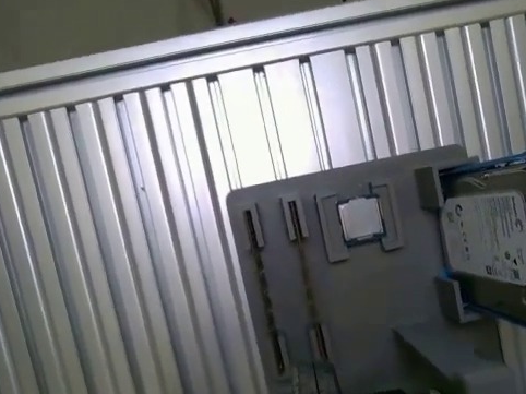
**Question:** Someone behind the camera is looking at the processor chip at (359, 218). Which way should they turn their head to see the hard drive, left or right?
A) left
B) right
**Answer:** B)

**Question:** If this photo were mirrored left-to-right, would the ram appear on the right or left of the hard drive?
A) right
B) left
**Answer:** A)

**Question:** Starting at the middle of the photo, does the path to the processor chip at (359, 218) head away from or towards the right border?
A) away from
B) towards
**Answer:** B)

